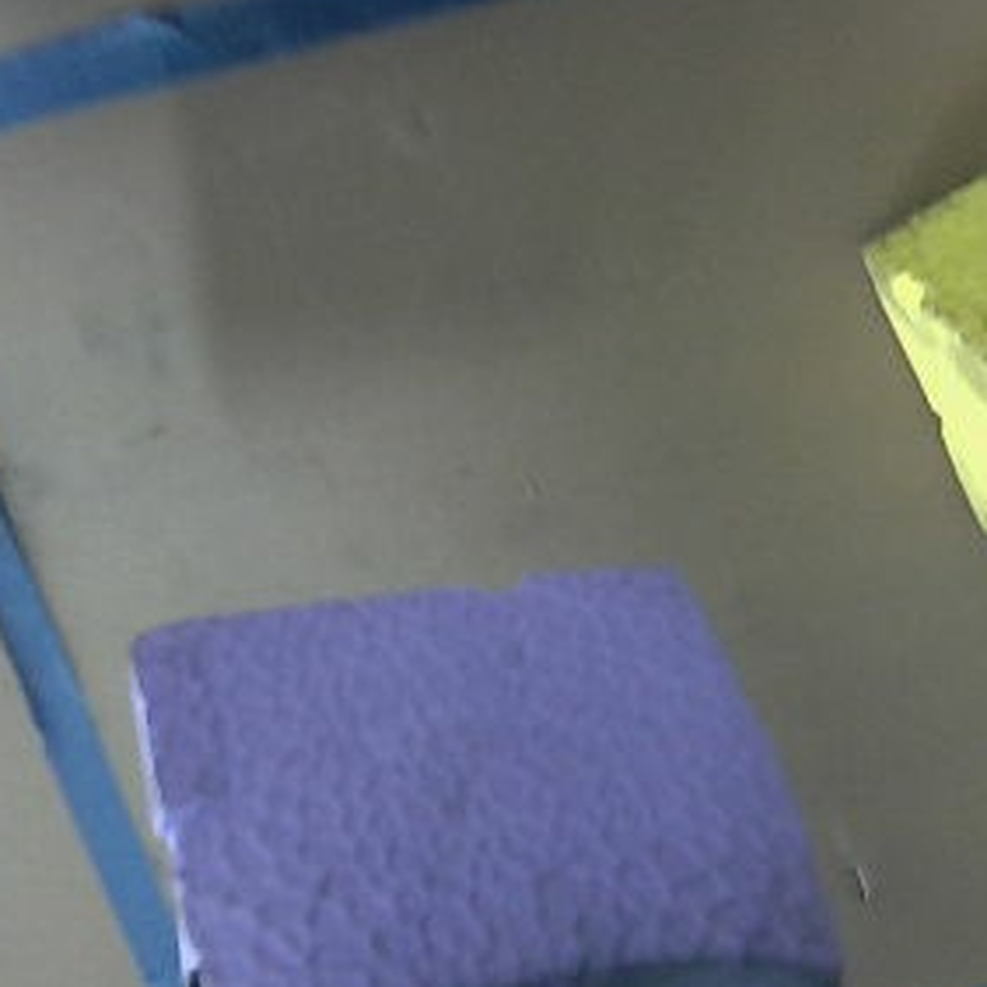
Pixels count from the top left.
A gripper closing on the purple block needs an opening of about 5.5 cm.
